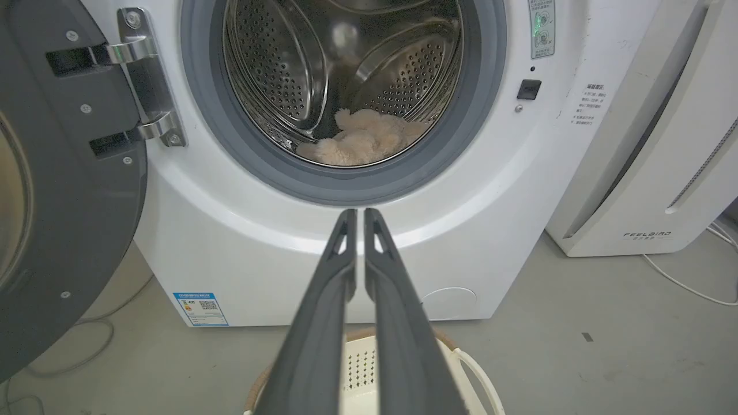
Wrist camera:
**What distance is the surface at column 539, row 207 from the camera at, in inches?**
15.7

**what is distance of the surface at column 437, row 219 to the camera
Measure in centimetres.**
42.2

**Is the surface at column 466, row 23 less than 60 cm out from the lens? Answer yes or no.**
Yes

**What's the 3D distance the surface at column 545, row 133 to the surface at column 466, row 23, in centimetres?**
15.9

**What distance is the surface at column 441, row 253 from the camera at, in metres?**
0.444

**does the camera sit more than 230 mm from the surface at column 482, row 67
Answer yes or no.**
Yes

